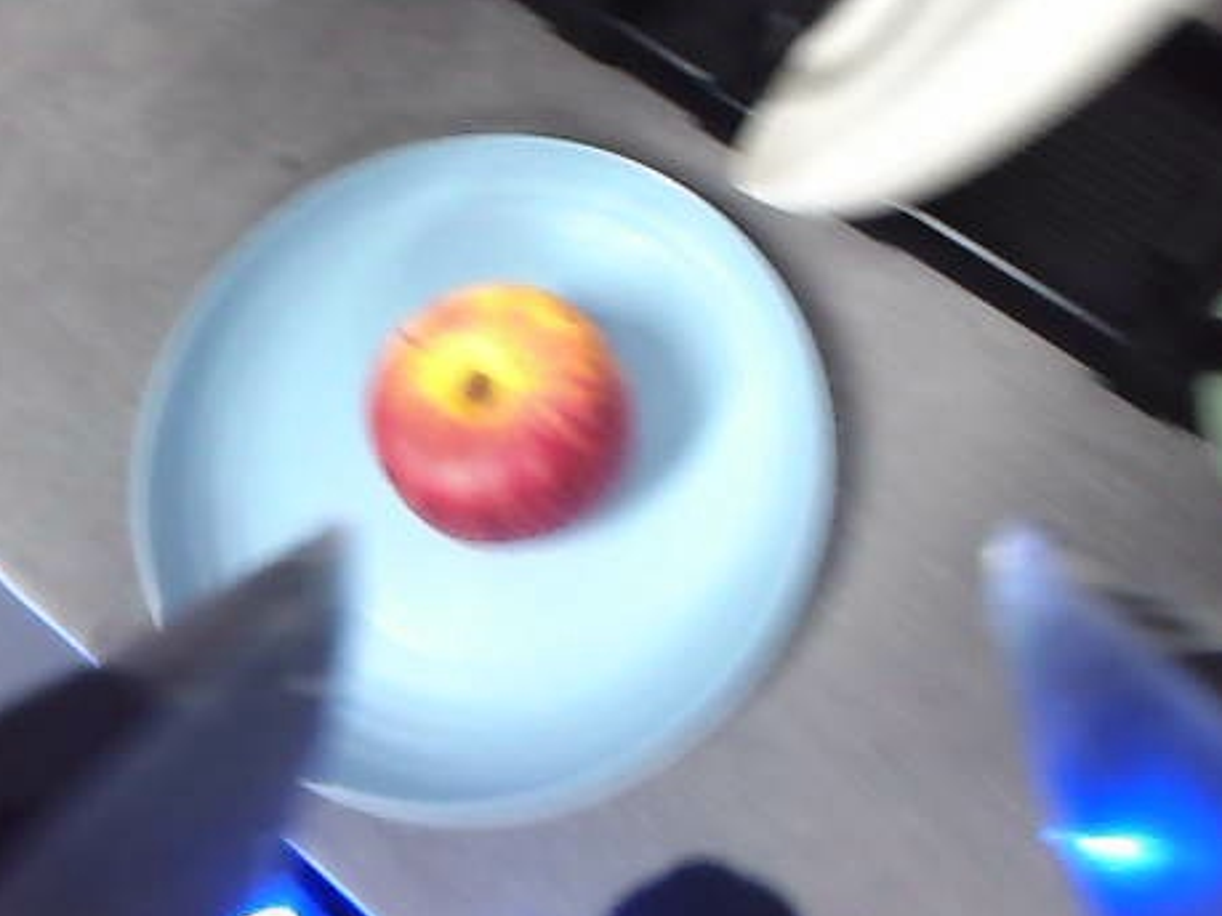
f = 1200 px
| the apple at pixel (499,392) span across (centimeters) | 6.5 |
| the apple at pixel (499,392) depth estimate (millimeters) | 305 |
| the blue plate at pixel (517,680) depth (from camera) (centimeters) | 34.5 |
